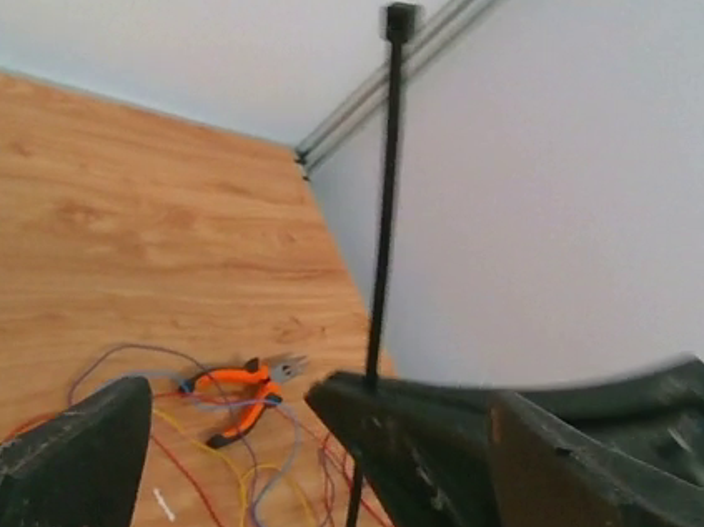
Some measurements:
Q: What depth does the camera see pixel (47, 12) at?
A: ~582 millimetres
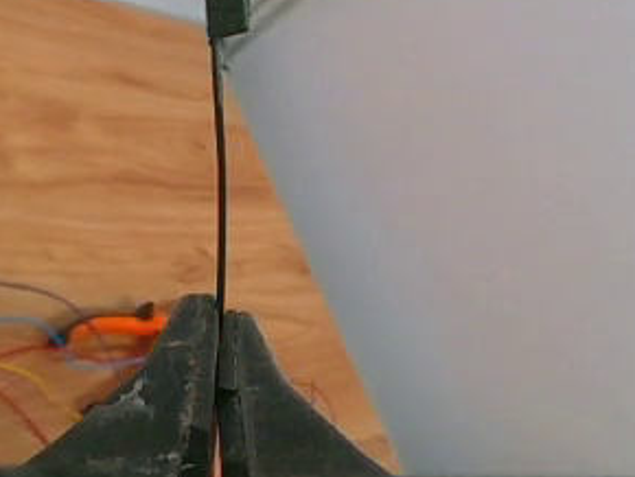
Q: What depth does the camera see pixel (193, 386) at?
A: ~104 millimetres
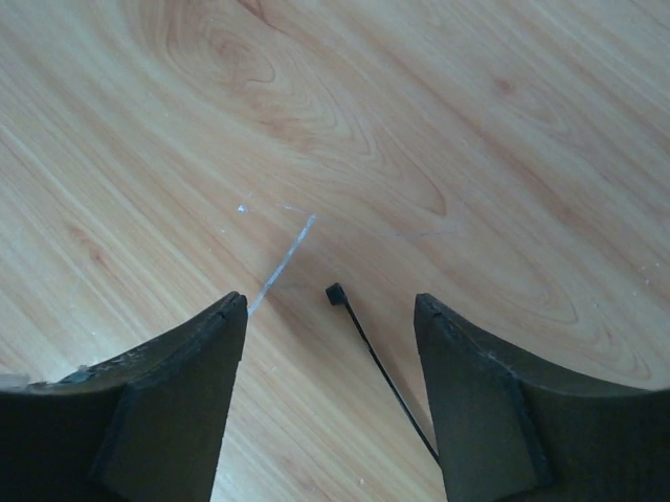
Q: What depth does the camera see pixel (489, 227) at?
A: ~154 millimetres
